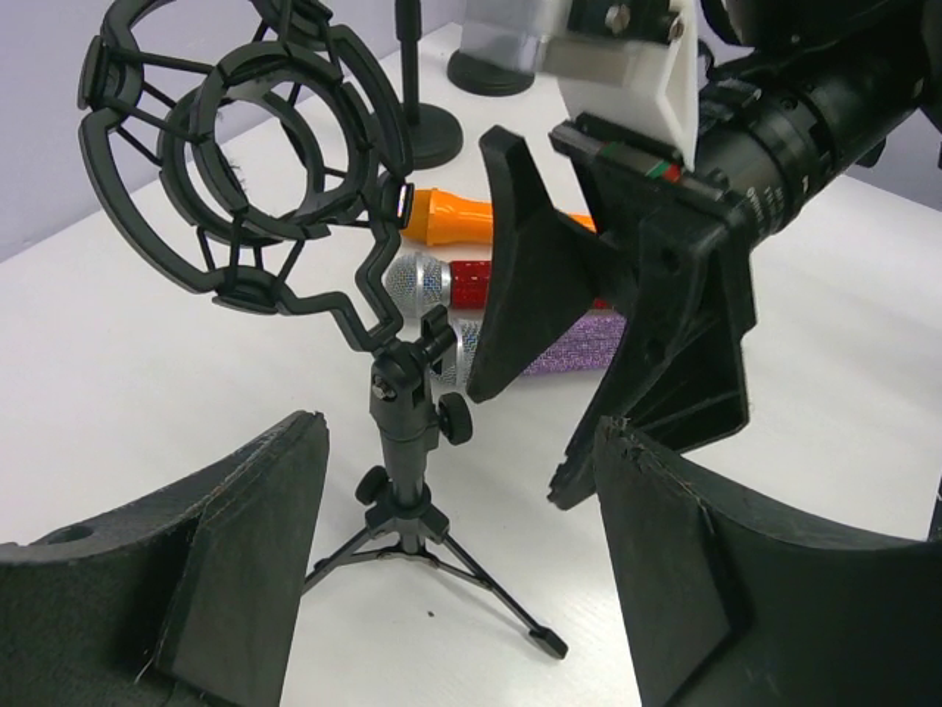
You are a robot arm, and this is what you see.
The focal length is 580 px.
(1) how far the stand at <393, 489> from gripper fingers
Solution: Something like 14.2cm.
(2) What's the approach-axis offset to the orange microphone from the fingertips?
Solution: 32.3cm or so.
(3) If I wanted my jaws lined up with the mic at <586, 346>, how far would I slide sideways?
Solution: Just about 8.9cm right.
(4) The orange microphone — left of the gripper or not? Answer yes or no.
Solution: yes
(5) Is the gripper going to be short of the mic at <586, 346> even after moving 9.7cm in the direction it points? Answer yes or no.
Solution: yes
